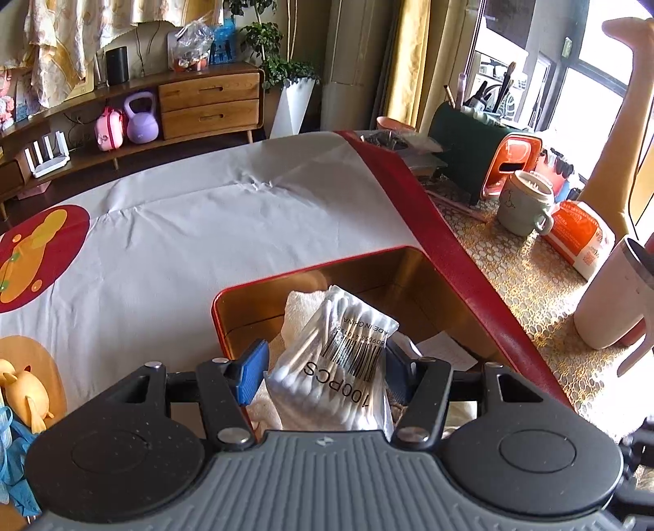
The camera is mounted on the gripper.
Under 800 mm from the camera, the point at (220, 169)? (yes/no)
yes

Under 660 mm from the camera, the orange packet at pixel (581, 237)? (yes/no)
yes

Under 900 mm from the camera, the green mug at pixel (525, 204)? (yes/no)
yes

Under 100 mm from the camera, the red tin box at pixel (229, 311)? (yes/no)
no

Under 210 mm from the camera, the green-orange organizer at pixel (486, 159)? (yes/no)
no

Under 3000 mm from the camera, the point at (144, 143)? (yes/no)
yes

